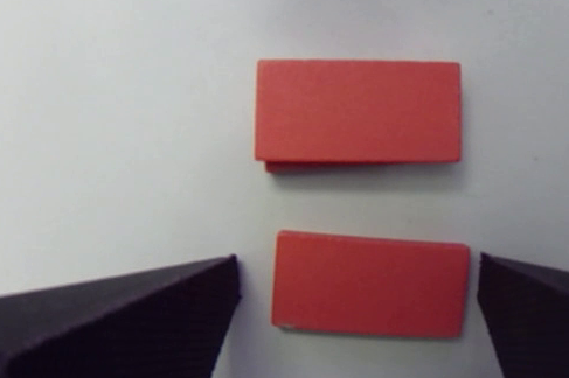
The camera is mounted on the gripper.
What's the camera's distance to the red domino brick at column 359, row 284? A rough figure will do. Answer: 4 inches
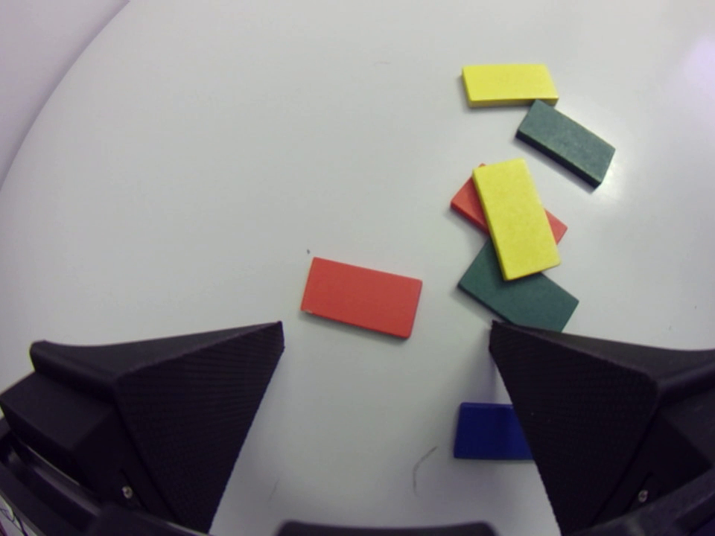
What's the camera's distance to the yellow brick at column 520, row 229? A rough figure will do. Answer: 4 inches
